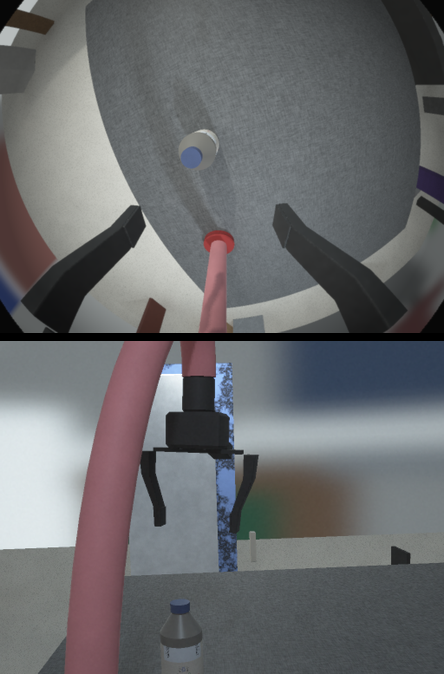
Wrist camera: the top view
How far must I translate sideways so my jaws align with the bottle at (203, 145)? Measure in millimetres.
13mm to the left
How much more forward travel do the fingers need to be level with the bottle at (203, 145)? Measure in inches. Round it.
6in
